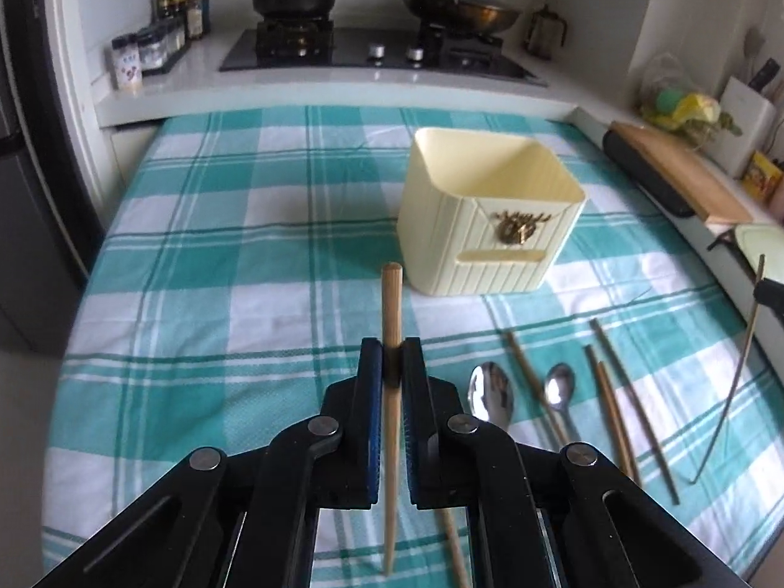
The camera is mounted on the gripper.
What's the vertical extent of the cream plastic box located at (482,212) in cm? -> 12.3 centimeters
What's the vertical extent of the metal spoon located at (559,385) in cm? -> 2.3 centimeters
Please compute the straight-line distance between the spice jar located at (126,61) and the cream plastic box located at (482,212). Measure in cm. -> 71.2 centimeters
